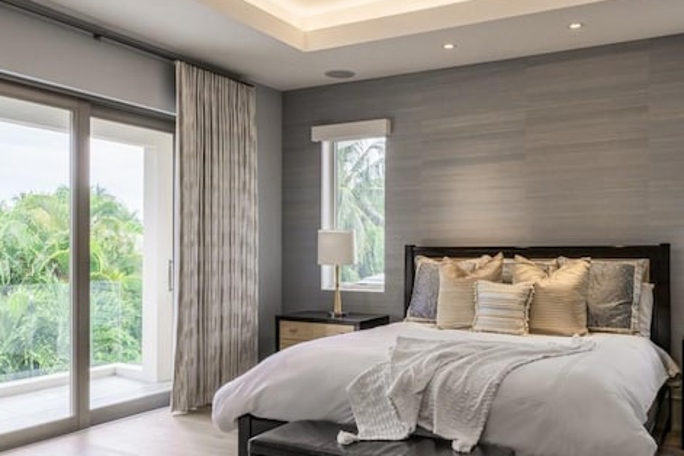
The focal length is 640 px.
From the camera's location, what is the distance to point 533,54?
15.3 ft

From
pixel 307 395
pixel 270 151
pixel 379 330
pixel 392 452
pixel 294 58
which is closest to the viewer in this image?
pixel 392 452

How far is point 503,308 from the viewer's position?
393 centimetres

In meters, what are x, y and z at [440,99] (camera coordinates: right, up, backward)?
(0.79, 1.03, -5.10)

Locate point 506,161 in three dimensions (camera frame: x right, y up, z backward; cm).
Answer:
(125, 50, -480)

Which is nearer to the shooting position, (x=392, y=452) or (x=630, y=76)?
(x=392, y=452)

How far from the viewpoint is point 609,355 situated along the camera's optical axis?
3.05 metres

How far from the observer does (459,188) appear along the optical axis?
5003mm

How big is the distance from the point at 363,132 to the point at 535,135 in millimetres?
1460

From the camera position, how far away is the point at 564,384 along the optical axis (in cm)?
258

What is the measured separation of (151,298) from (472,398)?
10.1 feet

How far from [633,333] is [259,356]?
123 inches

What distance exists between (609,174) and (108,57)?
11.5 ft

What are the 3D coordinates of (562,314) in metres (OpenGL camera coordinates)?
(1.37, -0.54, -3.85)

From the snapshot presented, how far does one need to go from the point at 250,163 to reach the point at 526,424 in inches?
138

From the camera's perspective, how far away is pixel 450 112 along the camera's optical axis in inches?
199

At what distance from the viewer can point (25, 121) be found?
4.10 m

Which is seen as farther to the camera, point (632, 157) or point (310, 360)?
point (632, 157)

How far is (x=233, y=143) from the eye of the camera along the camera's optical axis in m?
5.25

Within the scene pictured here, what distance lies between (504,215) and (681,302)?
4.50 ft

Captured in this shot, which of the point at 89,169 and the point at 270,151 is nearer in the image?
the point at 89,169

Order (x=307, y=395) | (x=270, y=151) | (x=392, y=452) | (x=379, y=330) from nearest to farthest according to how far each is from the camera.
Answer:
1. (x=392, y=452)
2. (x=307, y=395)
3. (x=379, y=330)
4. (x=270, y=151)

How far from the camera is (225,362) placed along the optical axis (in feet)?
16.9
